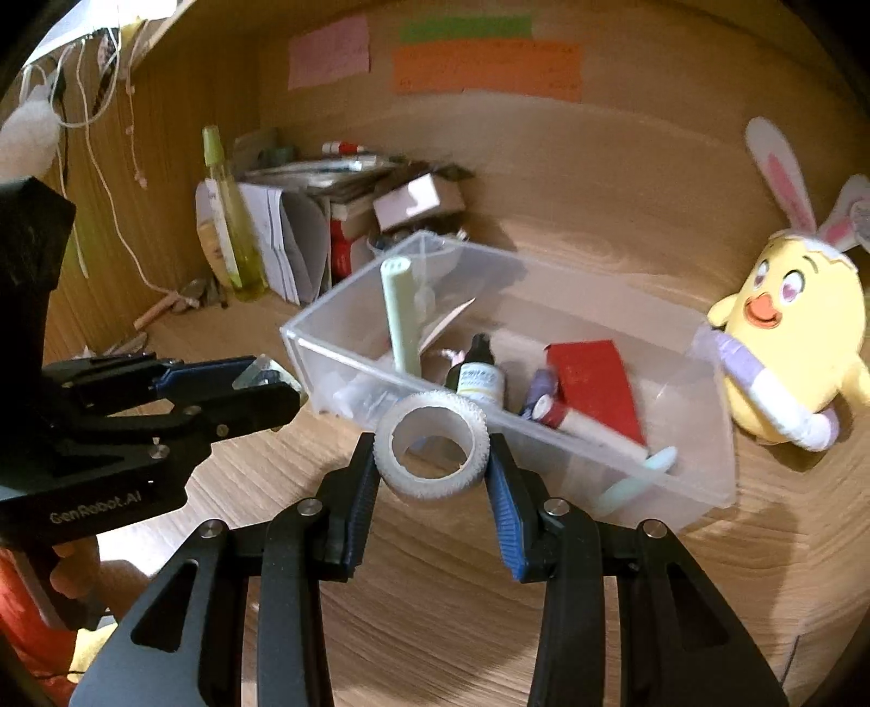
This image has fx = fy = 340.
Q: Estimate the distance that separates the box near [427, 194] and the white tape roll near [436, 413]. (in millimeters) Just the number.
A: 246
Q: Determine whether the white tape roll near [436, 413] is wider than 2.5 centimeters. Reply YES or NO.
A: YES
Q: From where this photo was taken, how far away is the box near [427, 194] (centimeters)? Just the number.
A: 29.2
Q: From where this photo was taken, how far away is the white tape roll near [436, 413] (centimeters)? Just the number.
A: 12.2
